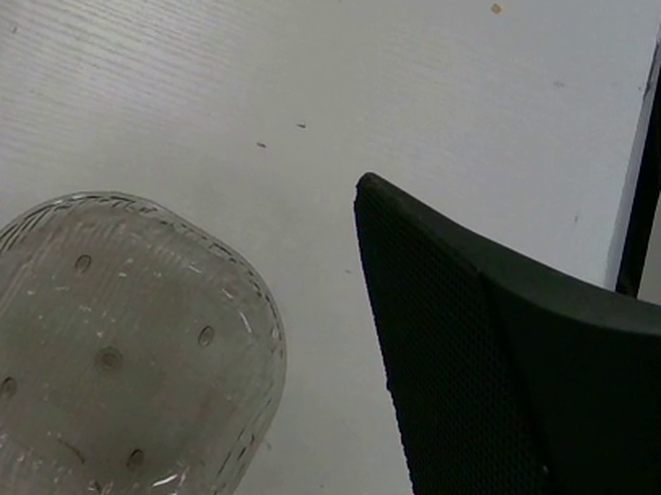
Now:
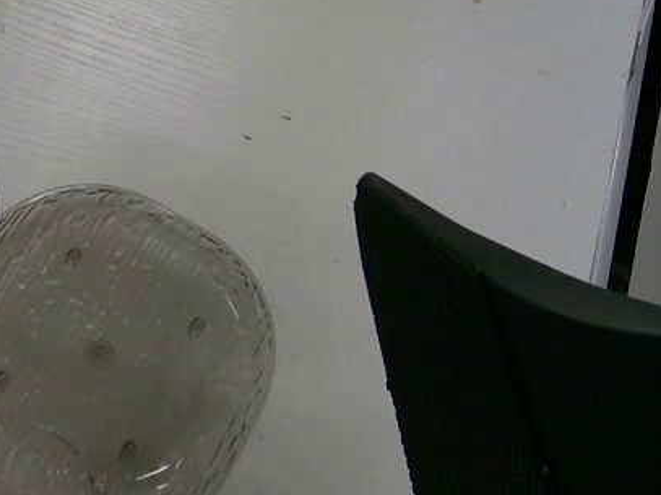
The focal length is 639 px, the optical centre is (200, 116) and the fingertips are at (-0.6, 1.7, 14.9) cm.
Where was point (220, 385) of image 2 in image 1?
[230, 394]
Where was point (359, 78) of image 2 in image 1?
[375, 86]
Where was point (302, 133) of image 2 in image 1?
[317, 142]
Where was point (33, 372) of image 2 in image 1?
[41, 379]
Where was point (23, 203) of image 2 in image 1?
[34, 209]
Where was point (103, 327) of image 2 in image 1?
[112, 334]
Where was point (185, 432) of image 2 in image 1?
[194, 441]
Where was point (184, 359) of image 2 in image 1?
[193, 368]
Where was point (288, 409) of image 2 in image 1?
[298, 421]
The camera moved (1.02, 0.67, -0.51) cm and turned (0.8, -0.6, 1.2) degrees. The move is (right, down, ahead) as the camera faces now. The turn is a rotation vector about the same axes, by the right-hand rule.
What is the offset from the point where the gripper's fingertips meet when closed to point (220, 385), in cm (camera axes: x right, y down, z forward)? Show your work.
In image 1: (230, 394)
Lens distortion: small
Corrected for the turn = (230, 394) rotated by (-0.8, 0.6, -1.2) degrees = (243, 404)
Shift in x = 243 - 220 = 23 px
Pixels from centre = 243 - 200 = 43 px
Depth = (focal length * move right - pixels from centre * move ahead) / shift = (639 * 1.02 - 43 * (-0.51)) / 23 = (651.78 - (-21.93)) / 23 = 673.71 / 23 = 29.3 cm
Right of the camera = (x - centre x) * depth / focal length = (220 - 200) * 29.3 / 639 = 0.9 cm
Down from the camera = (y - centre y) * depth / focal length = (385 - 116) * 29.3 / 639 = 12.3 cm
From the fingertips = (right, down, depth) - fingertips = (0.9, 12.3, 29.3) - (-0.6, 1.7, 14.9) = (1.5, 10.6, 14.4) cm
Is that point where the fingertips would close? no
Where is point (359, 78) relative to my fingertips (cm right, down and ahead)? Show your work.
In image 1: (375, 86)
Lens distortion: small
Corrected for the turn = (375, 86) rotated by (-0.8, 0.6, -1.2) degrees = (382, 91)
Shift in x = 382 - 359 = 23 px
Pixels from centre = 382 - 200 = 182 px
Depth = (focal length * move right - pixels from centre * move ahead) / shift = (639 * 1.02 - 182 * (-0.51)) / 23 = (651.78 - (-92.82)) / 23 = 744.6 / 23 = 32.4 cm
Right of the camera = (x - centre x) * depth / focal length = (359 - 200) * 32.4 / 639 = 8.1 cm
Down from the camera = (y - centre y) * depth / focal length = (78 - 116) * 32.4 / 639 = -1.9 cm
From the fingertips = (right, down, depth) - fingertips = (8.1, -1.9, 32.4) - (-0.6, 1.7, 14.9) = (8.7, -3.6, 17.5) cm
Is that point where the fingertips would close? no
